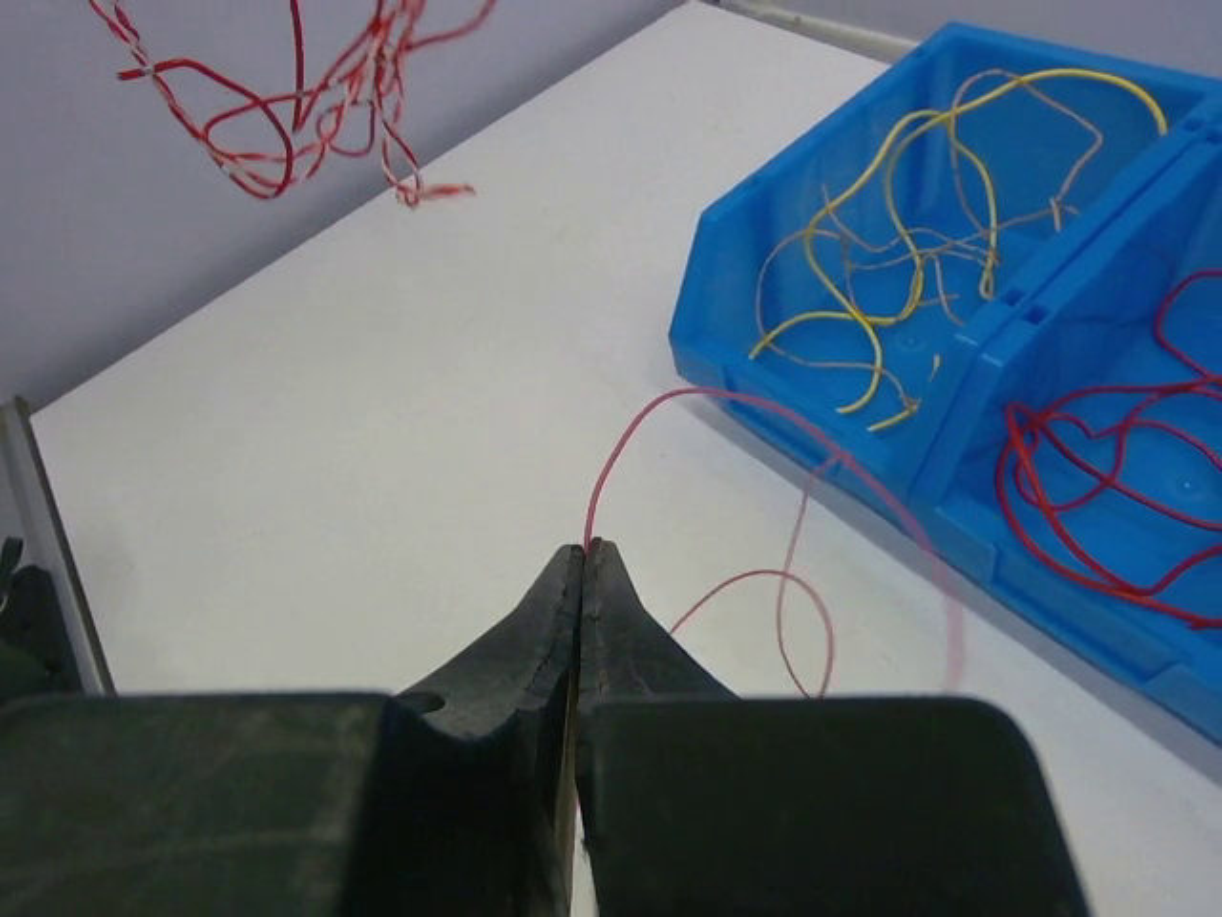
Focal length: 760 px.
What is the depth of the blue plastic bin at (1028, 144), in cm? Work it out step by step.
Physical span ~ 23.6 cm
Edge pixels: (769, 397), (1056, 46)
Span in the image = sqrt((1056 - 769)**2 + (397 - 46)**2) = 453 px
Depth = focal length * physical span / span in the image = 760 * 23.6 / 453 = 39.6 cm
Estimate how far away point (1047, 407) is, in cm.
35.1
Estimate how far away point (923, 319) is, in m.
0.436
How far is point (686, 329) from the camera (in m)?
0.396
